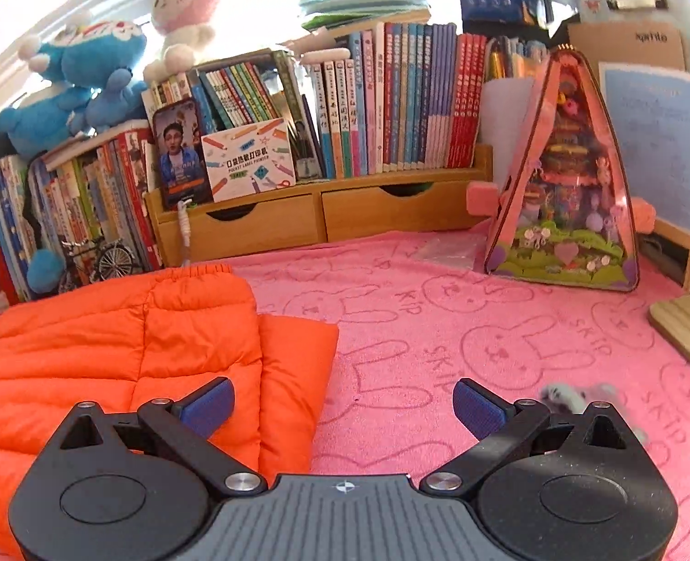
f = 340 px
The z-distance from the camera to point (296, 37) is 14.6 inches.
The real-world distance between point (151, 218) and point (499, 378) is approximately 18.6 inches.
Between point (390, 259) and point (296, 37), the distance is 12.7 inches.
Point (470, 281) and point (464, 104) sit about 10.6 inches from each other.
